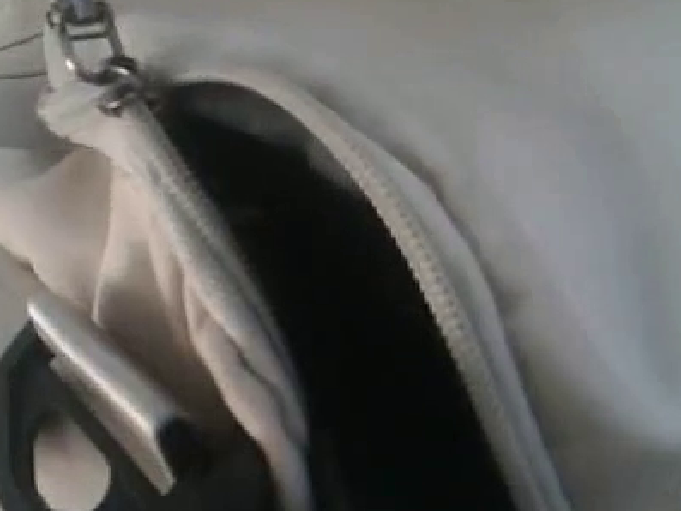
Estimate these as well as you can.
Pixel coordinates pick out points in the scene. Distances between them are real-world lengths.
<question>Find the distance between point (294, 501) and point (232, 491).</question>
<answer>0.7 centimetres</answer>
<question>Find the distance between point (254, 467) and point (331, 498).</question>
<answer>1.1 centimetres</answer>
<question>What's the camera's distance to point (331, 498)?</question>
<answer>9.3 centimetres</answer>
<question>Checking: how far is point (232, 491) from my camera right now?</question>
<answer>9.4 centimetres</answer>
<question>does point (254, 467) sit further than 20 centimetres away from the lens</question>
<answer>No</answer>
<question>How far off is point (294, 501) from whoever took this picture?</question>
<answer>9.3 centimetres</answer>
